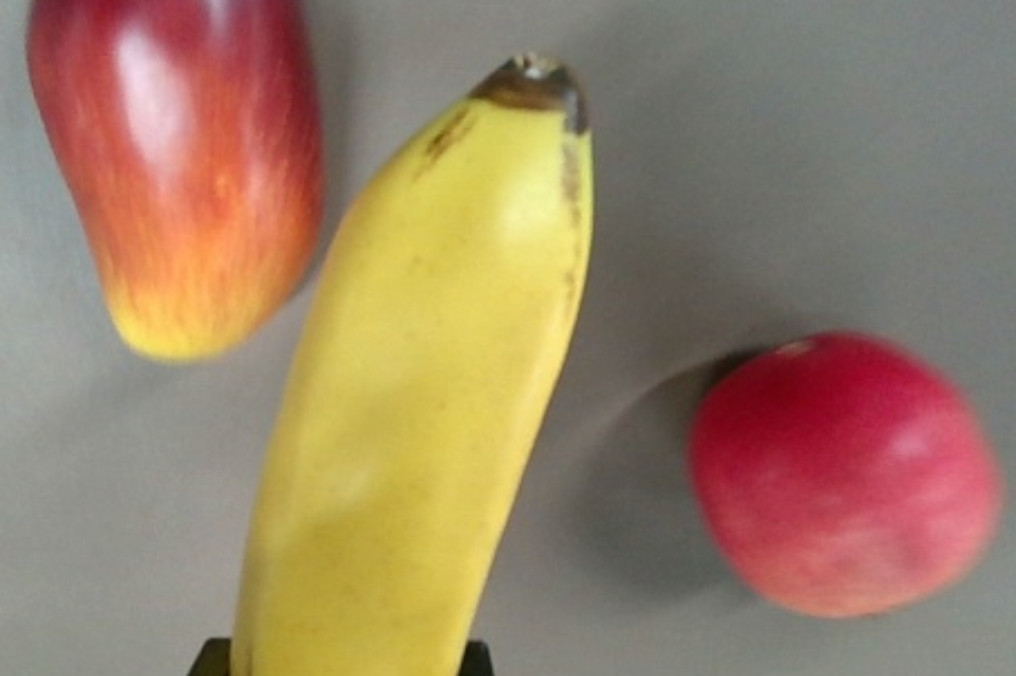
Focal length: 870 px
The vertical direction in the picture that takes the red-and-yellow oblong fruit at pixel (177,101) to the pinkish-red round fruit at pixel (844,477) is down.
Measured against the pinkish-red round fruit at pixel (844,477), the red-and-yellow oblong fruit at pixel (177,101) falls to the left in the image.
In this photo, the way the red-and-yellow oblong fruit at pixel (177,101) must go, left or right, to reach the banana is right.
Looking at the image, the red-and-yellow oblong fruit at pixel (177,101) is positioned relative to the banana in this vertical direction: up.
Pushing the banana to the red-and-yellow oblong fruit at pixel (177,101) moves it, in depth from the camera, farther
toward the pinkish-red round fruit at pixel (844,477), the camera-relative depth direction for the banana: farther
